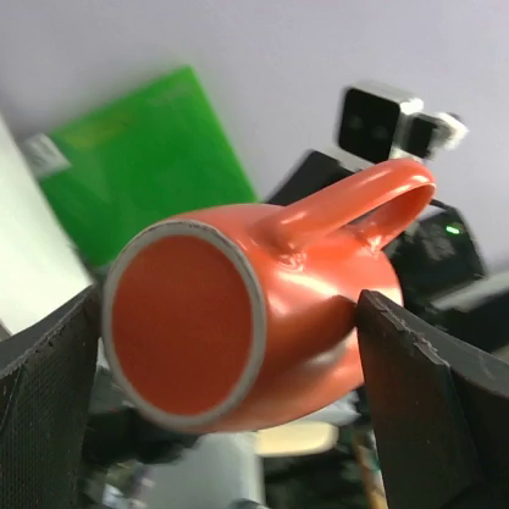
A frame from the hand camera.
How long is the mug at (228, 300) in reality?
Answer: Around 9.8 cm long.
